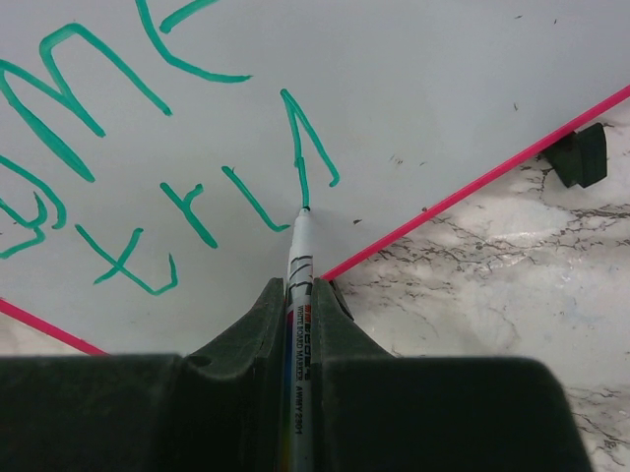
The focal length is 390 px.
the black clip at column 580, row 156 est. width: 2.6 cm
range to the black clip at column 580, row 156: 18.4 cm
